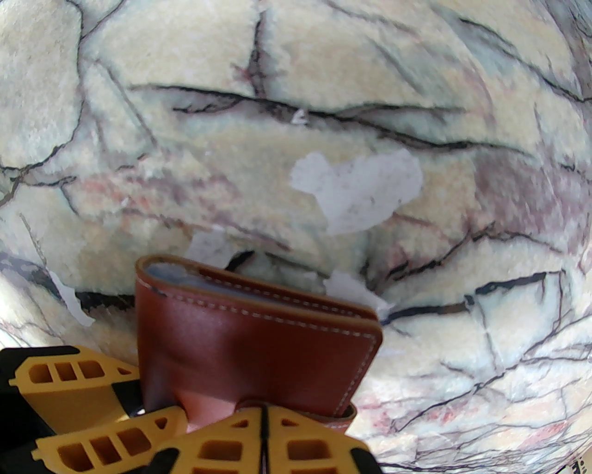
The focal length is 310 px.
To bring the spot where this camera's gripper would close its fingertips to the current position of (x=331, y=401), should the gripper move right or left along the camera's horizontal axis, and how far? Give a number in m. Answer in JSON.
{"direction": "right", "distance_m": 0.018}

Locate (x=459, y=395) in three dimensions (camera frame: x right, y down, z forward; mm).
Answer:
(83, 67, 99)

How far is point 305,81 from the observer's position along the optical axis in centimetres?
7.3

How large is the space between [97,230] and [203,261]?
4.2 cm

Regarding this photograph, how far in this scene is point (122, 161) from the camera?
88mm

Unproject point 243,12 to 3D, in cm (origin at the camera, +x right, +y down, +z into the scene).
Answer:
(-0.7, -6.3, 6.8)

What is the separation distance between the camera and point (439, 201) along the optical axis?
0.078 m

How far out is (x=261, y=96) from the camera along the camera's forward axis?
76 mm

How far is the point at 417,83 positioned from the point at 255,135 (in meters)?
0.048

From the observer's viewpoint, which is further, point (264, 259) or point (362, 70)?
point (264, 259)

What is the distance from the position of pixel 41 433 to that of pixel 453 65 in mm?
192

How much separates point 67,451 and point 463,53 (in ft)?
0.556

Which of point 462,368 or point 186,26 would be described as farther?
point 462,368

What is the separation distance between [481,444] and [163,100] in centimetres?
22.3

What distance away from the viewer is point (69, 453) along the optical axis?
0.205 ft

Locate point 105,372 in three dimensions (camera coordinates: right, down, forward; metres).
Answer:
(-0.065, 0.053, 0.102)

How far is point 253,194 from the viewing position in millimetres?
86

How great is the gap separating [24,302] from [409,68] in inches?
7.62

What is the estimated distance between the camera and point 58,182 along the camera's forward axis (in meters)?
0.095

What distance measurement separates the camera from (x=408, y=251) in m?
0.084

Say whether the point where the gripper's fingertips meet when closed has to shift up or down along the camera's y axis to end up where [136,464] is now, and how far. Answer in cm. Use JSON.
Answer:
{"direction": "down", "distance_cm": 2.1}

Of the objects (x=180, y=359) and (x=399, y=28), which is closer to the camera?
(x=399, y=28)

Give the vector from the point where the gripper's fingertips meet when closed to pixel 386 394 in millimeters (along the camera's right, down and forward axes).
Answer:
(44, 12, 13)

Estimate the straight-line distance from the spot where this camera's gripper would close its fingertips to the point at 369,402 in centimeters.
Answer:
4.5

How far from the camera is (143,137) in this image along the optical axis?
3.34 inches
